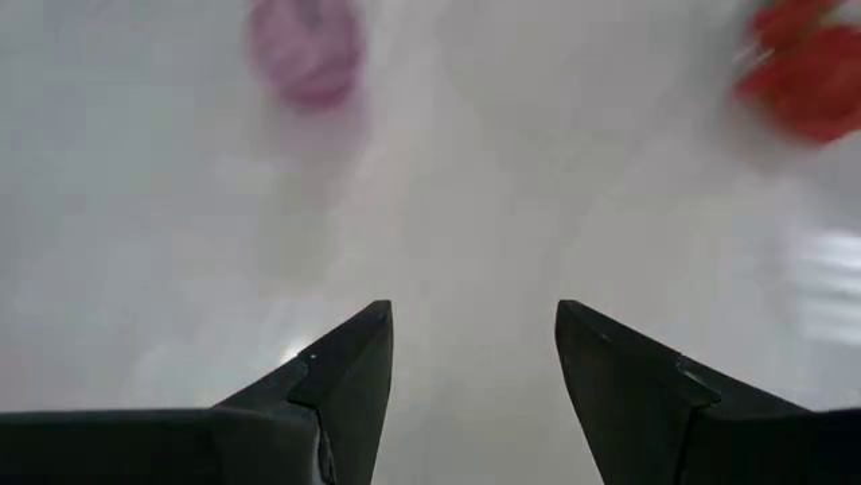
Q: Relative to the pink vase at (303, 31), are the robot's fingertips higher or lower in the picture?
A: lower
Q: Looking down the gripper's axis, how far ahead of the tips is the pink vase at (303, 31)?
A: 5.2 in
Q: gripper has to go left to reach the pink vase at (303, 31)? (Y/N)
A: Y
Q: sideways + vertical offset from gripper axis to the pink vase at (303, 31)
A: 2.9 in to the left; 3.2 in up
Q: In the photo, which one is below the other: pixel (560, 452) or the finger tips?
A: pixel (560, 452)
